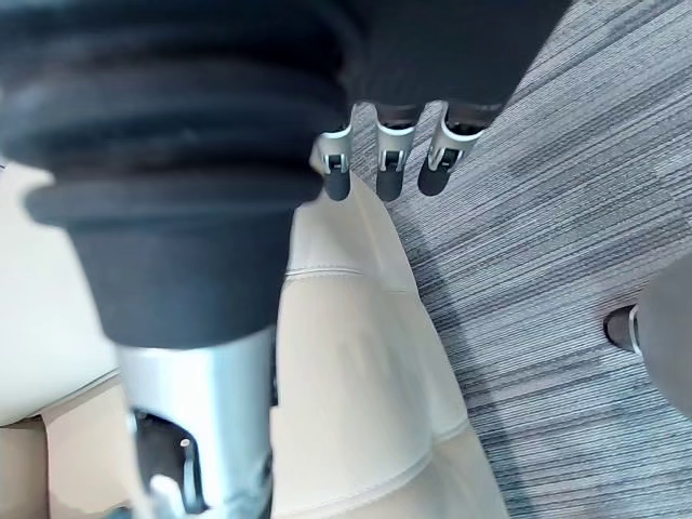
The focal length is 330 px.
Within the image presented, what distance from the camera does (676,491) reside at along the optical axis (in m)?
0.39

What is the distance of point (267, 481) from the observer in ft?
0.21

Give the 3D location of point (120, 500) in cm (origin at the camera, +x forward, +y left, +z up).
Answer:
(35.0, 23.4, -24.8)

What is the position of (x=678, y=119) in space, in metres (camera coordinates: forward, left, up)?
(0.455, -0.489, 0.217)

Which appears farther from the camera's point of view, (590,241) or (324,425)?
(590,241)

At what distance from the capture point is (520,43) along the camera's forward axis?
0.06 metres

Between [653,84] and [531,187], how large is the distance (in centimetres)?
21.7

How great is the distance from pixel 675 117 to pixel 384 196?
0.54 metres

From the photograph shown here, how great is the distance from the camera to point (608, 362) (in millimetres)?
451

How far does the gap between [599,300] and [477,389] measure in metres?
0.22

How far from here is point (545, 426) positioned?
0.47m

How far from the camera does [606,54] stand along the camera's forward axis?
51.7 cm

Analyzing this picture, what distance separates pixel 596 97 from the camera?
514 mm

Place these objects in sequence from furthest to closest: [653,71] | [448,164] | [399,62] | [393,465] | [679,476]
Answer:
[653,71]
[679,476]
[393,465]
[448,164]
[399,62]

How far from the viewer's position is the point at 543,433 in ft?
1.56

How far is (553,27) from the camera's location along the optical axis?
62 mm

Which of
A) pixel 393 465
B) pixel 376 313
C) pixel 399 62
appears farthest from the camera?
pixel 376 313

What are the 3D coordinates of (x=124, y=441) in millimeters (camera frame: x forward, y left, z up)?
(363, 236, -190)

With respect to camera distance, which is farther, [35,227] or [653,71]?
[653,71]

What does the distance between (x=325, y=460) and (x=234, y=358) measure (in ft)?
0.75

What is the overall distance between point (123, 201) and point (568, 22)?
78.7 centimetres

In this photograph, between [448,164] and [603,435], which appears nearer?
[448,164]

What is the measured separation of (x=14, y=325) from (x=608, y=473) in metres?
0.74
